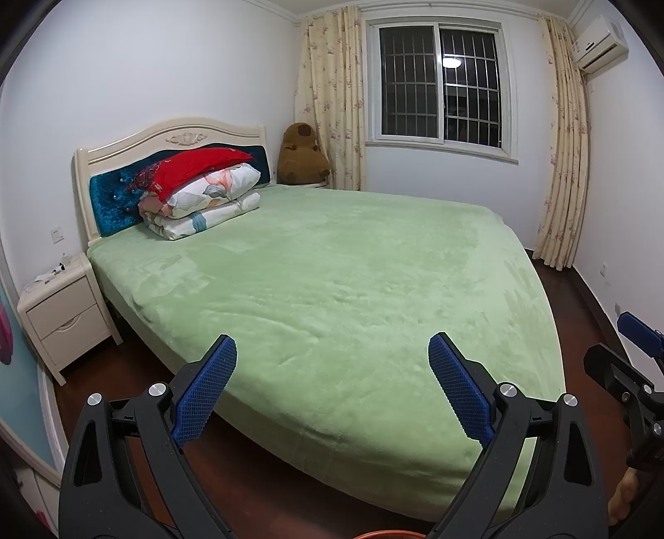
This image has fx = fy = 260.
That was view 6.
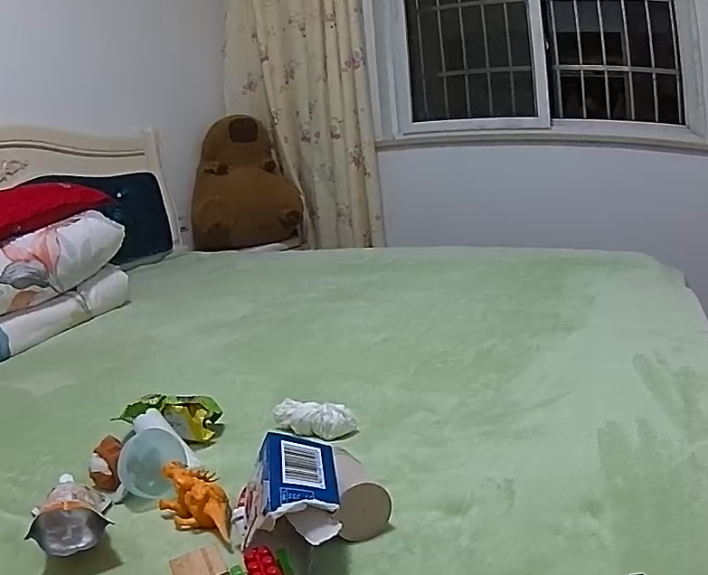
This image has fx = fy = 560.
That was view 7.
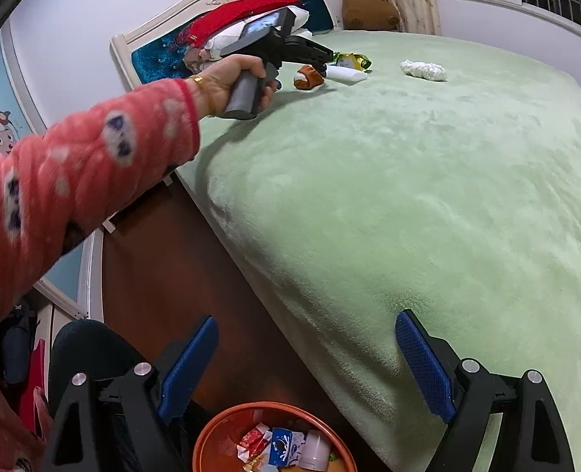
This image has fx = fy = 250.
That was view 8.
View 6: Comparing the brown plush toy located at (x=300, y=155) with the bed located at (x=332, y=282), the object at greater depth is the brown plush toy.
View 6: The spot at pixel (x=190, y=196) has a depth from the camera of 1.02 metres.
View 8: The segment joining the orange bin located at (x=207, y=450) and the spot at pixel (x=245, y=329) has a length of 0.40 metres.
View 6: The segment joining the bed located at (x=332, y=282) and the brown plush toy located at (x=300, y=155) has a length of 2.08 metres.
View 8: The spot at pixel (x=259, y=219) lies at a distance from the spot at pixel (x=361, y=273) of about 0.10 metres.
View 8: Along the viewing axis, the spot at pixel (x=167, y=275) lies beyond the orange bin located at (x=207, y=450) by 0.65 metres.
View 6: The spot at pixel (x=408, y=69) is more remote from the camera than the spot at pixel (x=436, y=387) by 1.68 metres.
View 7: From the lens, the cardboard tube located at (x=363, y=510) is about 0.36 metres away.
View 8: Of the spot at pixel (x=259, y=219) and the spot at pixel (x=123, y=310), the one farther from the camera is the spot at pixel (x=123, y=310).
